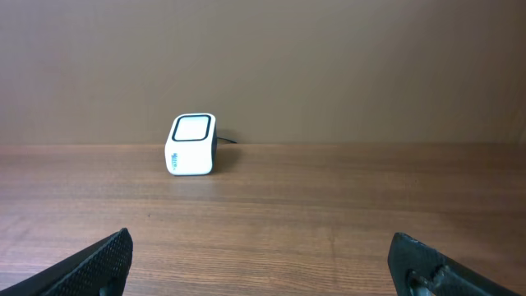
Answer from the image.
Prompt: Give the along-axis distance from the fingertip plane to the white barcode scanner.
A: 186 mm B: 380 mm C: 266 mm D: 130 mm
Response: B

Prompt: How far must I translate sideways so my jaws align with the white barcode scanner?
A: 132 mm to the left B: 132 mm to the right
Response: A

